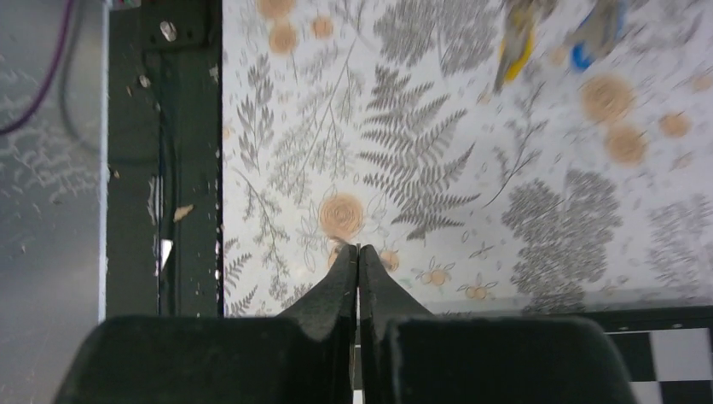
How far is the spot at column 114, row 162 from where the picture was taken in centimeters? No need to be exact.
37 cm.
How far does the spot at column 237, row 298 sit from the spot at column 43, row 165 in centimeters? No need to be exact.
25 cm.
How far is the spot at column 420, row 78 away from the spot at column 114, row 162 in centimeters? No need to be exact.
31 cm.
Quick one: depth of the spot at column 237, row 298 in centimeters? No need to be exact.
34 cm.
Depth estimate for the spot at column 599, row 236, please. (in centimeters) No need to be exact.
29 cm.
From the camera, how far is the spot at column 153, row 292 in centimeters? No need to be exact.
35 cm.
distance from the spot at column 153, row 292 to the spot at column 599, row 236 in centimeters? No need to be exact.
40 cm.
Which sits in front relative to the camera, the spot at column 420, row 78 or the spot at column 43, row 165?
The spot at column 420, row 78.
